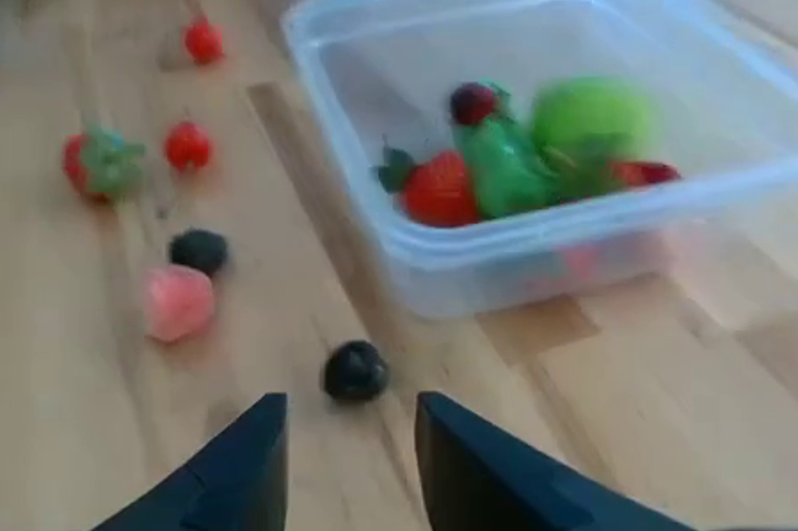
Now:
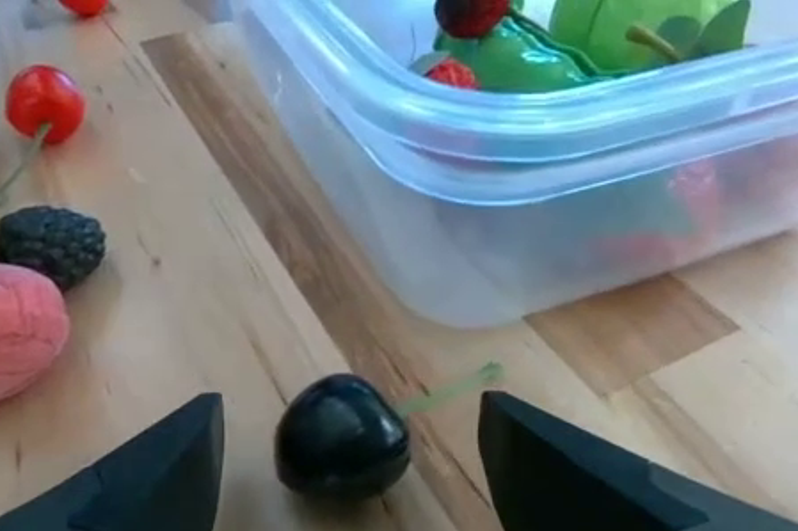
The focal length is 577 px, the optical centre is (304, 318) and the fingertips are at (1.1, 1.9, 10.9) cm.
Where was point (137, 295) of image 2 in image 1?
[247, 281]
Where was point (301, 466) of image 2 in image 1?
[333, 383]
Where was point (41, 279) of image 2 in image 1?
[202, 276]
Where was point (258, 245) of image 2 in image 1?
[319, 254]
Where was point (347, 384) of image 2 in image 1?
[361, 345]
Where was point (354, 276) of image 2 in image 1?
[374, 279]
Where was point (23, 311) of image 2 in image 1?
[194, 294]
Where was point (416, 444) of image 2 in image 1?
[393, 378]
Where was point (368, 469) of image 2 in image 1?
[366, 387]
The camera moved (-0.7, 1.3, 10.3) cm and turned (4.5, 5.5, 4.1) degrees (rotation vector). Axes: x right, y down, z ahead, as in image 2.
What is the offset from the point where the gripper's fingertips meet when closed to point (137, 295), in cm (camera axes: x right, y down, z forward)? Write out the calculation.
Same point in image 1: (247, 281)
Lens distortion: small
Without the rotation = (247, 281) rotated by (-4.5, -5.5, -4.1) degrees = (190, 332)
Shift in x = 190 − 137 = 53 px
Pixels from centre = 190 − 304 = -114 px
Depth = (focal length × move right − pixels from centre × move ahead) ÷ shift = (577 × (-0.7) − (-114) × 10.3) ÷ 53 = (-403.9 − (-1174.2)) ÷ 53 = 770.3 ÷ 53 = 14.5 cm
Right of the camera = (x − centre x) × depth ÷ focal length = (137 − 304) × 14.5 ÷ 577 = -4.2 cm
Down from the camera = (y − centre y) × depth ÷ focal length = (295 − 318) × 14.5 ÷ 577 = -0.6 cm
Offset = (right, down, depth) − fingertips = (-4.2, -0.6, 14.5) − (1.1, 1.9, 10.9) = (-5.3, -2.5, 3.6) cm
Would closing now pinch that exact spot? no
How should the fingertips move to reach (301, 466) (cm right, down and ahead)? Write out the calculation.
Same point in image 1: (333, 383)
Lens distortion: small
Without the rotation = (333, 383) rotated by (-4.5, -5.5, -4.1) degrees = (284, 429)
Shift in y = 429 − 466 = -37 px
Pixels from centre = 429 − 318 = 111 px
Depth = (focal length × move down − pixels from centre × move ahead) ÷ shift = (577 × 1.3 − 111 × 10.3) ÷ (-37) = (750.1 − 1143.3) ÷ (-37) = -393.2 ÷ (-37) = 10.6 cm
Right of the camera = (x − centre x) × depth ÷ focal length = (301 − 304) × 10.6 ÷ 577 = -0.1 cm
Down from the camera = (y − centre y) × depth ÷ focal length = (466 − 318) × 10.6 ÷ 577 = 2.7 cm
Offset = (right, down, depth) − fingertips = (-0.1, 2.7, 10.6) − (1.1, 1.9, 10.9) = (-1.2, 0.8, -0.3) cm
Would closing now pinch that exact spot? yes
